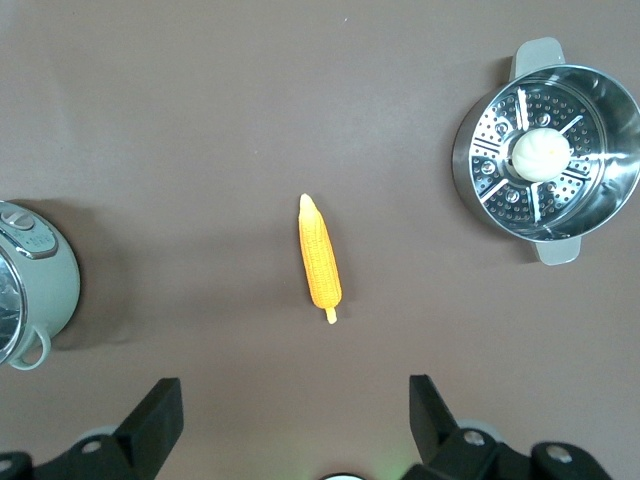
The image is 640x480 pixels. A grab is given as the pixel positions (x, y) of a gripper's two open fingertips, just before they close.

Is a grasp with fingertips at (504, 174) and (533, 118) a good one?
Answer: No

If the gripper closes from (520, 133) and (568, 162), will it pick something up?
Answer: Yes

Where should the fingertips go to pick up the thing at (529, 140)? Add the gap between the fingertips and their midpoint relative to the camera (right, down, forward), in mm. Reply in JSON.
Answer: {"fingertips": [[524, 182], [557, 128]], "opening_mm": 90, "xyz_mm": [328, -129, 578]}

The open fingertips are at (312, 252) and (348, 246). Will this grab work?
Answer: No

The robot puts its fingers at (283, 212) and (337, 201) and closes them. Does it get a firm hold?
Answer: No

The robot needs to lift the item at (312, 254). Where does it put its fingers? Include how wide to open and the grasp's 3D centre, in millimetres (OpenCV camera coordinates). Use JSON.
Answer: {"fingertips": [[299, 264], [341, 256]], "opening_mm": 66, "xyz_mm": [-3, 29, 605]}

